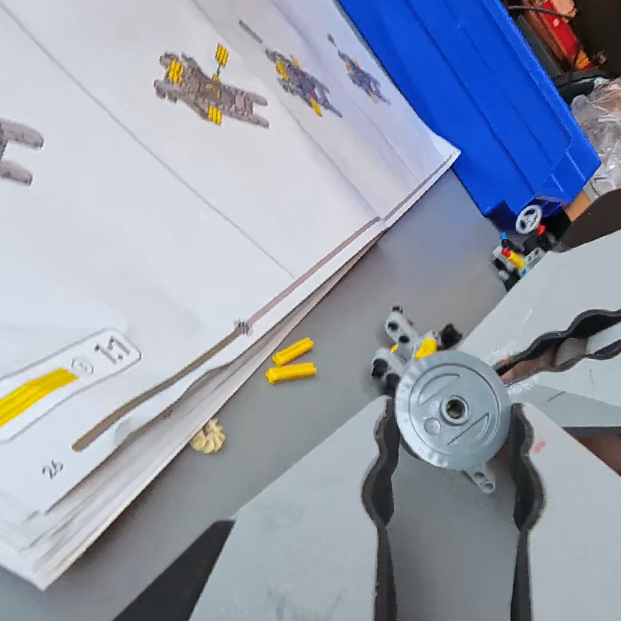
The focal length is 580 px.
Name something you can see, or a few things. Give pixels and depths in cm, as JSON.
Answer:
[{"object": "small assembly", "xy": [402, 342], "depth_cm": 26.4}, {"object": "open instruction booklet", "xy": [67, 159], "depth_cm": 21.1}, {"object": "grey table", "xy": [145, 533], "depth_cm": 14.3}, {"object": "blue bin", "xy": [454, 47], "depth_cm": 55.5}]

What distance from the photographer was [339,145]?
38.0 centimetres

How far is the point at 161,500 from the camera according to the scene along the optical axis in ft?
0.499

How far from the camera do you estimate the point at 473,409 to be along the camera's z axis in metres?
0.132

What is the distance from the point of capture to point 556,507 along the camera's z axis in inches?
3.33

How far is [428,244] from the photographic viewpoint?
40.3 centimetres

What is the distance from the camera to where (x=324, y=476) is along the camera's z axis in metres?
0.102

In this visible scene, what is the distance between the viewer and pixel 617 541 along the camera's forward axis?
75mm
